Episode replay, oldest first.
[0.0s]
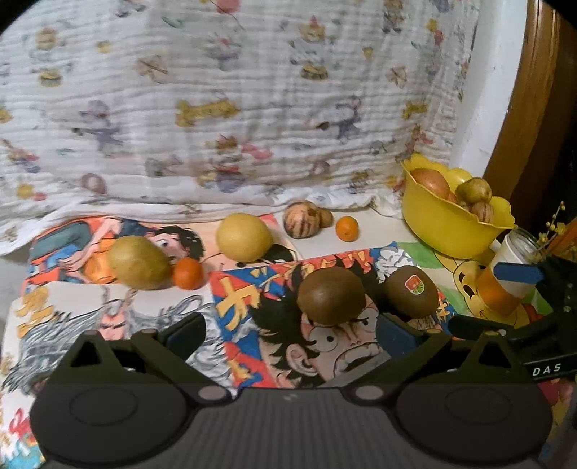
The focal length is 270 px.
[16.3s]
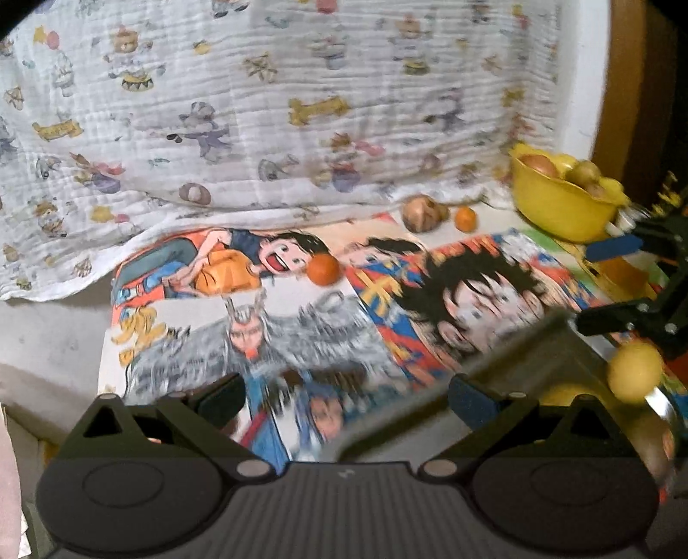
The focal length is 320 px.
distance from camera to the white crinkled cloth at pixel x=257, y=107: 27.9 cm
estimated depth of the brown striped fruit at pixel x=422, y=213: 38.1 cm
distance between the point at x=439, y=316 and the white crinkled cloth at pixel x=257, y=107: 28.1 cm
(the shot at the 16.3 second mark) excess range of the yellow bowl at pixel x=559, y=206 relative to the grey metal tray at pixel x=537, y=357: 10.4 cm
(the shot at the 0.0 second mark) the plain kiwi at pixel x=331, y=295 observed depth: 24.0 cm
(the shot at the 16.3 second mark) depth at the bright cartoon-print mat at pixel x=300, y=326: 27.8 cm
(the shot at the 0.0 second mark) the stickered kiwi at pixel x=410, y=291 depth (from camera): 26.0 cm
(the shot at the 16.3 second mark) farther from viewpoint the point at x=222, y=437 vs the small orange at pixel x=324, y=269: the small orange at pixel x=324, y=269
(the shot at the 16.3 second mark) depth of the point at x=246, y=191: 34.0 cm
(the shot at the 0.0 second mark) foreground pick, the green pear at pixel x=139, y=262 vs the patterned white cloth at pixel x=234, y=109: the green pear
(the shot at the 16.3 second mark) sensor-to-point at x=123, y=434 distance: 6.2 cm
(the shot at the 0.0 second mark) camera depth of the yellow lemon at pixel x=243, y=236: 28.4 cm
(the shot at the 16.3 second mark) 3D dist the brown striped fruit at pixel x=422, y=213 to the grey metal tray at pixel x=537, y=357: 22.1 cm
